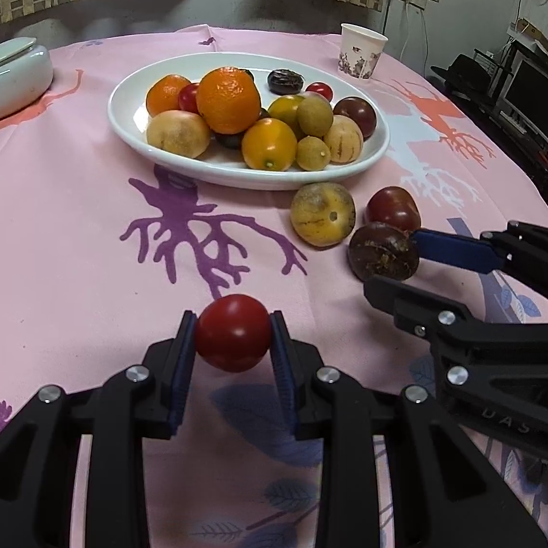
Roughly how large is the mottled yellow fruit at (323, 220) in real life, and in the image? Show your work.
Actual span ≈ 3.8 cm
Opposite edges: (323, 182), (323, 247)
Span in the image = 247 − 182 = 65 px
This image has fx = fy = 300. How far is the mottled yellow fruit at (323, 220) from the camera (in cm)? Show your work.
Depth = focal length × actual span / span in the image = 300 × 3.8 / 65 = 17.5 cm
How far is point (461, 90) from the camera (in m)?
0.804
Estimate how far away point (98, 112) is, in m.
0.260
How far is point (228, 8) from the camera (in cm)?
76.2
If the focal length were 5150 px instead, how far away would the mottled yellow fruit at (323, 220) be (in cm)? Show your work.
Depth = focal length × actual span / span in the image = 5150 × 3.8 / 65 = 301.1 cm
